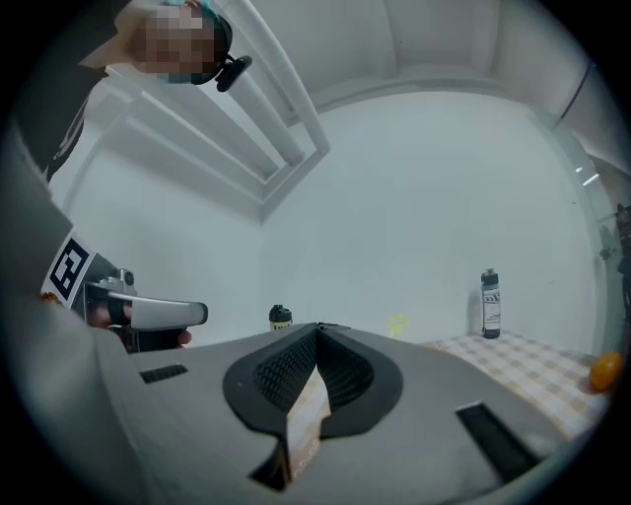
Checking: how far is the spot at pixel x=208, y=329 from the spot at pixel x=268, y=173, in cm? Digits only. 110
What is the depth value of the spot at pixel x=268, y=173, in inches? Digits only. 42
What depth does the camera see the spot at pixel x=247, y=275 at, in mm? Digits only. 816
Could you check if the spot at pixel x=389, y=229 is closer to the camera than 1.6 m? yes
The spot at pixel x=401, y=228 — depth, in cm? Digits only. 62
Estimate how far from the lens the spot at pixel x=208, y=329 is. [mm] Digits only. 542
